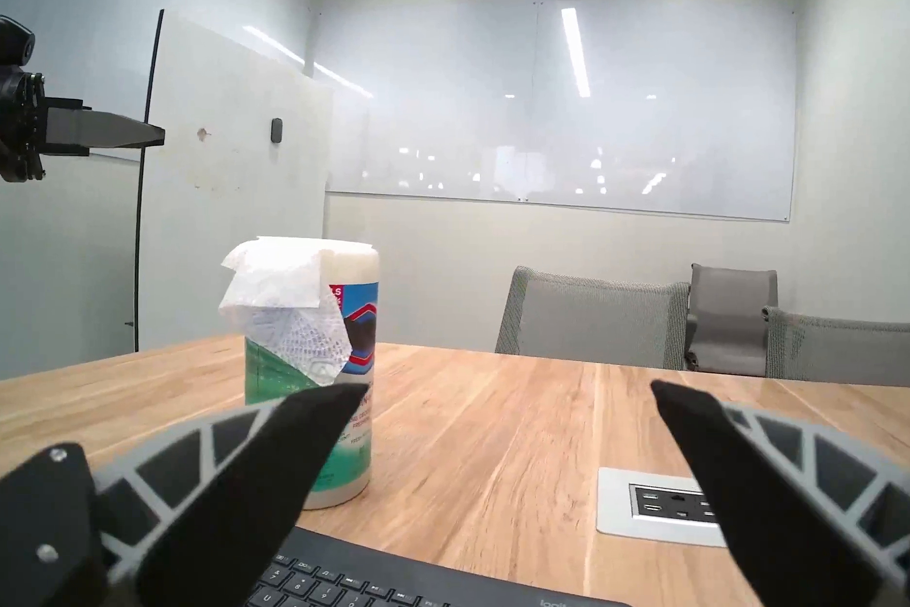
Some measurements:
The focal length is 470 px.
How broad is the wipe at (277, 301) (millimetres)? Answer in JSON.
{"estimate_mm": 77}

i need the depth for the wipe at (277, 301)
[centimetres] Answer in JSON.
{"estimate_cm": 32.4}

